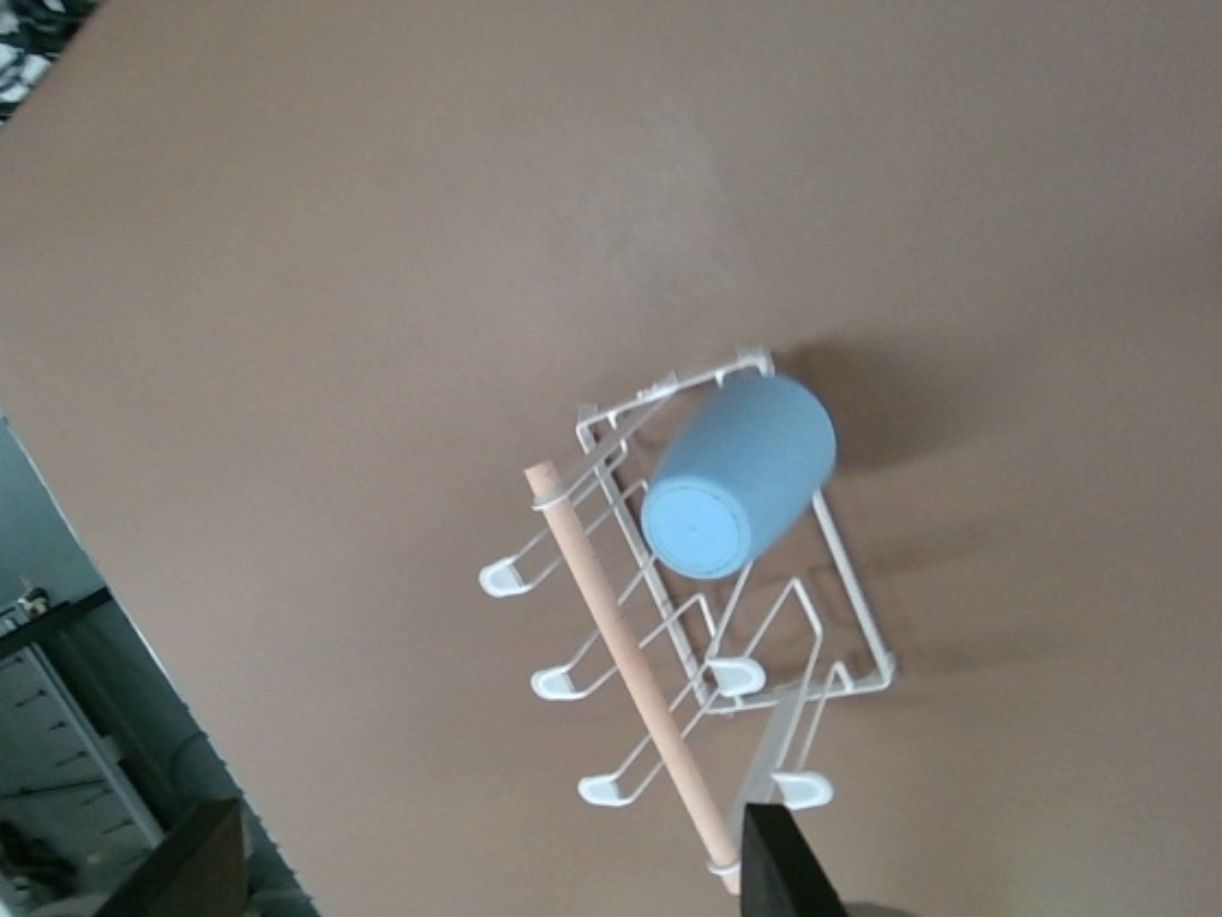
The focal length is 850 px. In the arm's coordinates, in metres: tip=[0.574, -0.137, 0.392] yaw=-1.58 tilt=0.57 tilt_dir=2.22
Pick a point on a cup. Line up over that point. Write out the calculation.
Cup: at (738, 477)
Where the gripper would land: (815, 410)
Error right in the image: about -0.016 m
Error up in the image: about -0.007 m
Image right, in the arm's axes = (cos(yaw), sin(yaw)) = (cos(-1.58), sin(-1.58)) = (-0.009, -1.000)
Image up, in the arm's axes = (-sin(yaw), cos(yaw)) = (1.000, -0.009)
Move = error right * image right + error up * image up = -0.016 * (-0.009, -1.000) + (-0.007) * (1.000, -0.009) = (-0.007, 0.016) m
New position = tip + move = (0.574, -0.137) + (-0.007, 0.016) = (0.567, -0.121) m
Length of the move = sqrt((-0.007)^2 + 0.016^2) = 0.017 m
Lined up before moving (within 0.02 m)? 0.017 < 0.02, so yes
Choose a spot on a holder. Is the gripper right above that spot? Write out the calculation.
Holder: at (609, 634)
Where the gripper would land: (815, 410)
Error right in the image: about -0.066 m
Error up in the image: about -0.087 m
Image right, in the arm's axes = (cos(yaw), sin(yaw)) = (cos(-1.58), sin(-1.58)) = (-0.009, -1.000)
Image up, in the arm's axes = (-sin(yaw), cos(yaw)) = (1.000, -0.009)
Move = error right * image right + error up * image up = -0.066 * (-0.009, -1.000) + (-0.087) * (1.000, -0.009) = (-0.086, 0.067) m
New position = tip + move = (0.574, -0.137) + (-0.086, 0.067) = (0.488, -0.070) m
Length of the move = sqrt((-0.086)^2 + 0.067^2) = 0.109 m
Lined up (within 0.02 m)? 0.109 >= 0.02, so no
